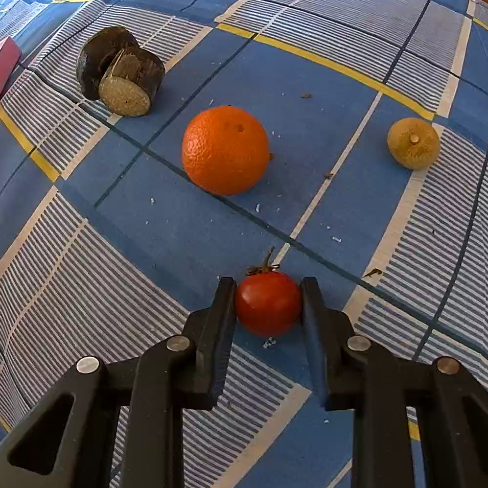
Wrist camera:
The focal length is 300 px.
[request] With pixel x growing to the right, is the x of the yellow fruit seen at (413, 141) minus the x of the small red fruit seen at (269, 295) negative or positive?
[reply] positive
[request] For the small red fruit seen at (269, 295) to have a smaller x coordinate than the yellow fruit seen at (413, 141), which way must the x-axis increase across the image: left or right?
[reply] right
[request] Printing this photo line by line beginning at the top, would the yellow fruit seen at (413, 141) start printing later than the small red fruit seen at (269, 295)?
[reply] no
